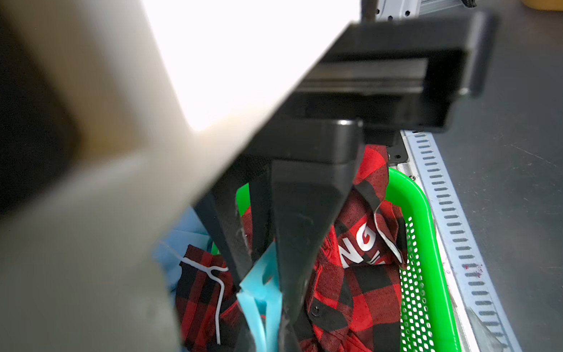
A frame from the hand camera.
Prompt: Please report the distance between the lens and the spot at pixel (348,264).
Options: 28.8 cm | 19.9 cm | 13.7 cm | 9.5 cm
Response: 28.8 cm

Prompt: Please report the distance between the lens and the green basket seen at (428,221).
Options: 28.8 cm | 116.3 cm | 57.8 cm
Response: 28.8 cm

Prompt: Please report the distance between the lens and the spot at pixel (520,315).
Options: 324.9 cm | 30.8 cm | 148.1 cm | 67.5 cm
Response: 30.8 cm

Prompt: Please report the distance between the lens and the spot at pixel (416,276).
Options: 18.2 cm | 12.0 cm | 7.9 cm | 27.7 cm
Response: 27.7 cm

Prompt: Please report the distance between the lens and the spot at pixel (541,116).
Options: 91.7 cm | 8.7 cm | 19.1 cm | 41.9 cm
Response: 41.9 cm

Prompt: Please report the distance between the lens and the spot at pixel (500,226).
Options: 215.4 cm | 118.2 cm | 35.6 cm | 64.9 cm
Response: 35.6 cm

